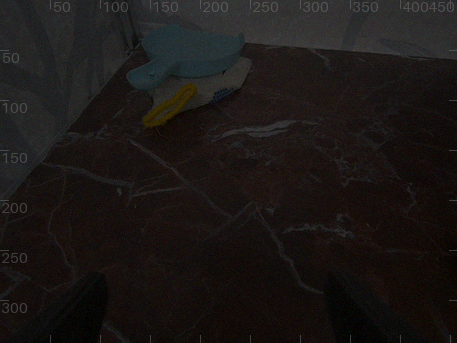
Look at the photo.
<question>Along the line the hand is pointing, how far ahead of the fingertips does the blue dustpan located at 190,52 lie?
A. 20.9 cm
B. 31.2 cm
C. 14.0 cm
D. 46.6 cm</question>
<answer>B.</answer>
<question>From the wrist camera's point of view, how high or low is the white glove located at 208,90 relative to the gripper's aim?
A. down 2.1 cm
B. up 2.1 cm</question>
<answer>B.</answer>
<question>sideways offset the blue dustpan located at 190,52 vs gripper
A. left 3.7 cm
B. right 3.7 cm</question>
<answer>A.</answer>
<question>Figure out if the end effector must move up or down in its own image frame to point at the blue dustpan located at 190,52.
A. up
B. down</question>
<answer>A.</answer>
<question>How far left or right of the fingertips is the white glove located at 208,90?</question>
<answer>Left 0.8 cm</answer>
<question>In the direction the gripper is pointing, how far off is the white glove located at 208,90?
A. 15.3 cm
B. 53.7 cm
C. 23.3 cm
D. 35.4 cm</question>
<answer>C.</answer>
